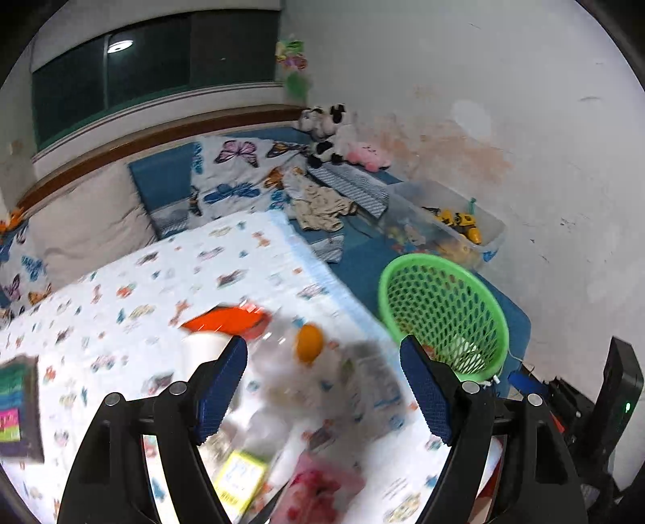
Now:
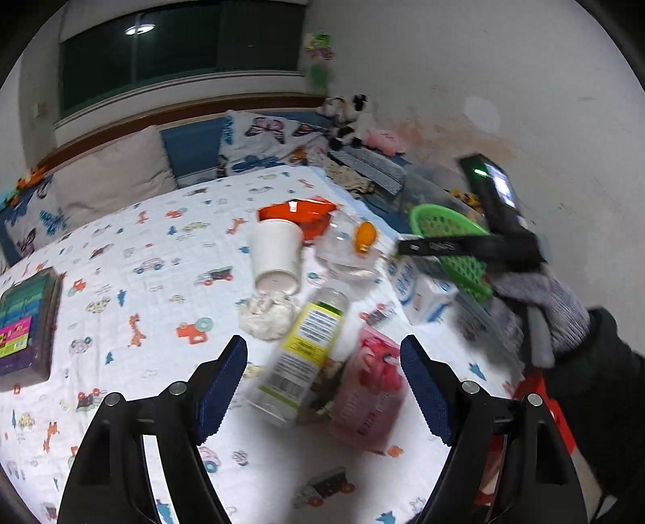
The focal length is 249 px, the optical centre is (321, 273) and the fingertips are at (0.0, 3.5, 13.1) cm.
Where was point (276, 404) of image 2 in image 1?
out of view
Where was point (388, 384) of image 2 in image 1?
[320, 516]
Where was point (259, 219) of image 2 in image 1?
[189, 331]
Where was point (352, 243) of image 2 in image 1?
[291, 355]
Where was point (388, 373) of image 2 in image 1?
[319, 508]
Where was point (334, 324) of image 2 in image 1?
[257, 475]
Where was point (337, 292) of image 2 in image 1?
[263, 435]
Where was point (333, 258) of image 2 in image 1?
[272, 372]
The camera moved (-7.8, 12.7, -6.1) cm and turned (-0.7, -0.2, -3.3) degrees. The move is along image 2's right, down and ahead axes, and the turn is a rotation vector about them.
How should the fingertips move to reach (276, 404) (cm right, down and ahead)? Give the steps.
Same point in image 1: out of view, so can't triangulate
Depth ≈ 16.4 cm
Right of the camera ≈ -3.4 cm
Down from the camera ≈ 9.7 cm
From the fingertips = (right, down, depth) − fingertips = (-3.4, 9.7, 16.4) − (0.0, 3.5, 13.1) = (-3.4, 6.2, 3.3) cm
Between the fingers? no
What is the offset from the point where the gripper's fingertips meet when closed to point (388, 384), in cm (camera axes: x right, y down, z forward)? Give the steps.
Same point in image 1: (320, 516)
Lens distortion: too large to triangulate
Depth ≈ 21.6 cm
Right of the camera ≈ 6.5 cm
Down from the camera ≈ 10.6 cm
From the fingertips = (right, down, depth) − fingertips = (6.5, 10.6, 21.6) − (0.0, 3.5, 13.1) = (6.5, 7.1, 8.5) cm
Between the fingers? no
